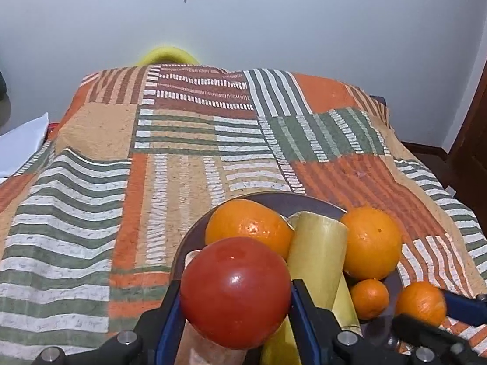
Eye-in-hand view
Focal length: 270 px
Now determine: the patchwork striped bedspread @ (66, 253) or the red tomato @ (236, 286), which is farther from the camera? The patchwork striped bedspread, by depth.
